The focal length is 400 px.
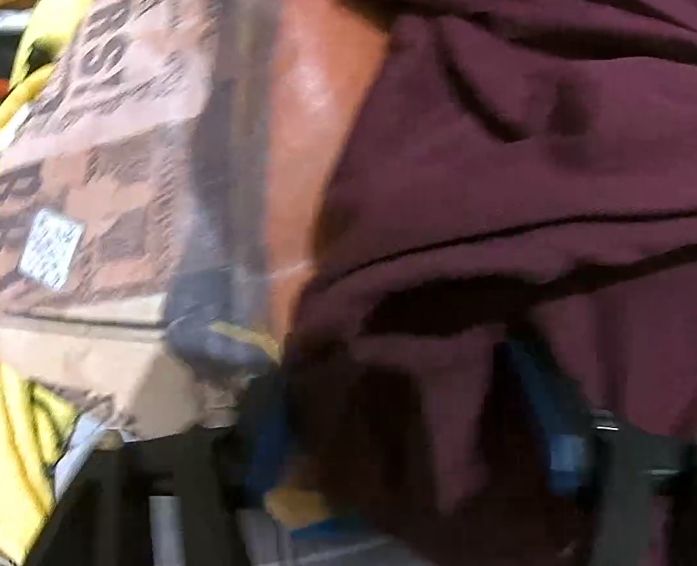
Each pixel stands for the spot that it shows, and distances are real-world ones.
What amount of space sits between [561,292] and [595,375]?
34mm

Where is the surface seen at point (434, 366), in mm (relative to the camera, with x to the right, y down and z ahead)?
(24, 24, 109)

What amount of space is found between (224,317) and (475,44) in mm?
143

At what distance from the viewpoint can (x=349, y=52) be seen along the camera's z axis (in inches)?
5.78

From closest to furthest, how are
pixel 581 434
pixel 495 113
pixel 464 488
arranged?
pixel 581 434
pixel 464 488
pixel 495 113

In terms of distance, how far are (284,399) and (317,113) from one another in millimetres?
108

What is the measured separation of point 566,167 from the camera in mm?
106

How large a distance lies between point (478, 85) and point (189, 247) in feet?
0.405

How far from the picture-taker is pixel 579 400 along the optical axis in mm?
76

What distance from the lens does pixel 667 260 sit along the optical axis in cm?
11.9

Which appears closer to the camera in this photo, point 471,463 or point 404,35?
point 471,463

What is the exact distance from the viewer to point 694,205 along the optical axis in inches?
3.72

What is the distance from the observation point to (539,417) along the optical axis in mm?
75

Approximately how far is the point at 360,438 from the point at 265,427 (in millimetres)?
45

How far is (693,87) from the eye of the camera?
0.341 feet

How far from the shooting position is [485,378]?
10.8 cm

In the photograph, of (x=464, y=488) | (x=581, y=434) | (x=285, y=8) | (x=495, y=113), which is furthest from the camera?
(x=285, y=8)

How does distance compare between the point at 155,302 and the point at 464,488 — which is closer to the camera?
the point at 464,488

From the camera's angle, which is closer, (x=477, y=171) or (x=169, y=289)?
(x=477, y=171)

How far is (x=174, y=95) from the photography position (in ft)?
0.484

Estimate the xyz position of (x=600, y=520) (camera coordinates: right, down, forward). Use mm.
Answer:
(38, 41, 46)

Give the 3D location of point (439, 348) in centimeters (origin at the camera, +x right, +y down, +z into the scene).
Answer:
(2.6, 1.9, 11.0)
